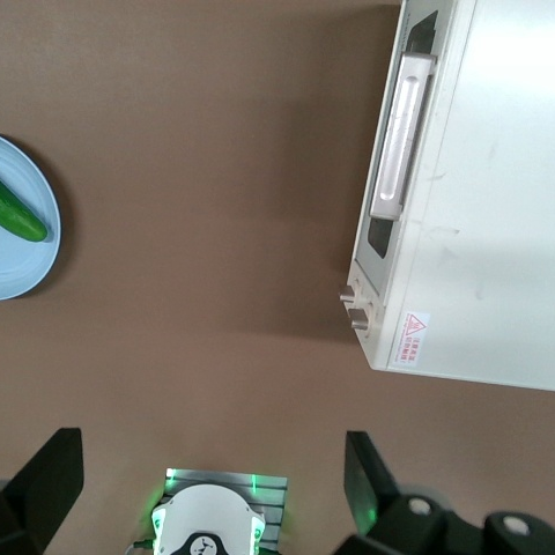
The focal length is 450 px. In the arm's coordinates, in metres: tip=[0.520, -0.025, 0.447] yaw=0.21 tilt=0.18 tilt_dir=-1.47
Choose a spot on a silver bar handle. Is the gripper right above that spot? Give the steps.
Silver bar handle: pixel (415, 66)
Going straight down, the gripper lands at: (250, 213)
Error right in the picture ~ 0.137 m
Error up in the picture ~ 0.148 m
Picture right, in the arm's axes = (cos(yaw), sin(yaw)) = (cos(0.21), sin(0.21)) = (0.978, 0.208)
Picture up, in the arm's axes = (-sin(yaw), cos(yaw)) = (-0.208, 0.978)
Move = error right * picture right + error up * picture up = 0.137 * (0.978, 0.208) + 0.148 * (-0.208, 0.978) = (0.103, 0.173) m
New position = tip + move = (0.520, -0.025) + (0.103, 0.173) = (0.623, 0.148) m
Length of the move = sqrt(0.103**2 + 0.173**2) = 0.201 m
Lined up (within 0.02 m)? 0.201 >= 0.02, so no
